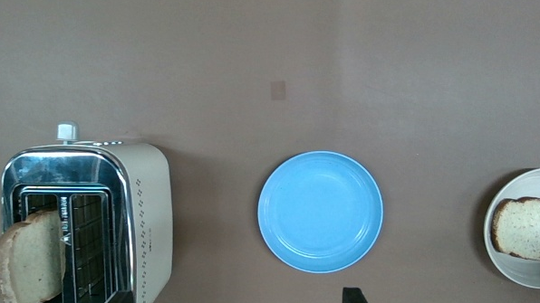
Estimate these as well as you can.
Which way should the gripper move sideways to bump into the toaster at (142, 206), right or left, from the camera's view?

left

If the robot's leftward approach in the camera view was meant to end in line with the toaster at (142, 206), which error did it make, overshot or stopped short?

stopped short

